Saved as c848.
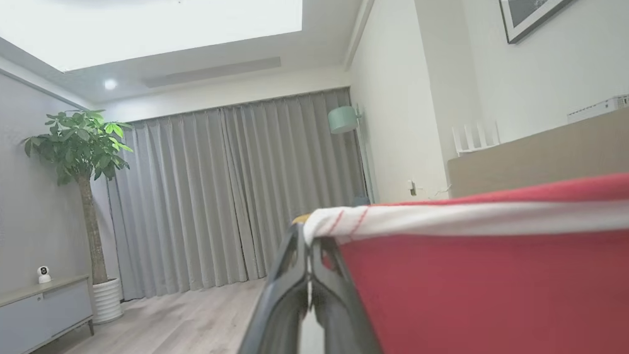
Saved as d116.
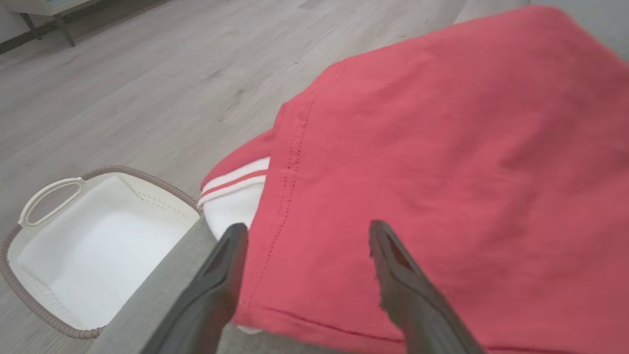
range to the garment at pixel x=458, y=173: 0.5 feet
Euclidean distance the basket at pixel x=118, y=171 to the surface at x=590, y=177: 2.0 feet
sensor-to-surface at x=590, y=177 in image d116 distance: 0.5 feet
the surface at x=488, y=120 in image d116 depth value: 0.5 feet
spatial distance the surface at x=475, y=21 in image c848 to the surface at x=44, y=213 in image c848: 11.4 feet
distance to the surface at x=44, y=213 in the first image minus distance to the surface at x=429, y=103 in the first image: 2.1 feet
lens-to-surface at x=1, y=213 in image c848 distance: 7.0 feet
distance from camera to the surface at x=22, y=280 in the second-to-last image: 7.0 feet
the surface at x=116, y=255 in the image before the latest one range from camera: 11.2 feet
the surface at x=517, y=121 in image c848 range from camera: 5.1 feet
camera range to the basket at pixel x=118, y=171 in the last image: 1.8 feet
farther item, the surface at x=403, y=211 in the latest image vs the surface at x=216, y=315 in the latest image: The surface at x=403, y=211 in the latest image
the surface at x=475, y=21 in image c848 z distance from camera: 5.8 feet
